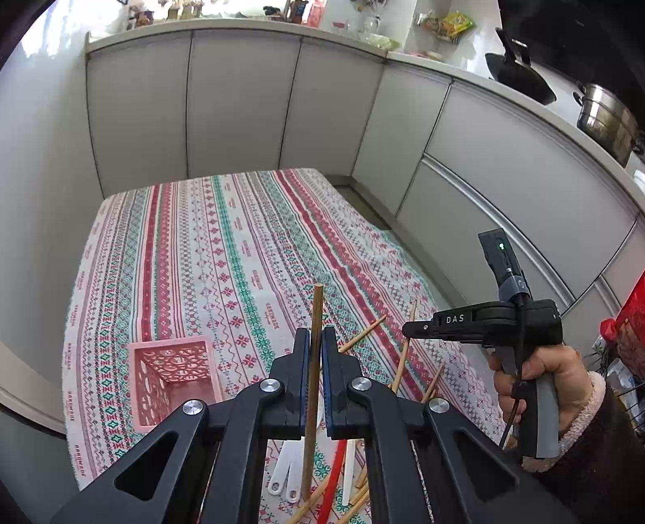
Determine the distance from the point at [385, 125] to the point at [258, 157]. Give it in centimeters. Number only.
58.0
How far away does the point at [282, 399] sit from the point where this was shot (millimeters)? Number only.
73
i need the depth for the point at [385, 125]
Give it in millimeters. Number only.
978
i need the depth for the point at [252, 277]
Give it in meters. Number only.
0.378
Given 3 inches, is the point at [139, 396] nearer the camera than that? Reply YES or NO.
NO
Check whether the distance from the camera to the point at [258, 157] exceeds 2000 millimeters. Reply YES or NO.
NO
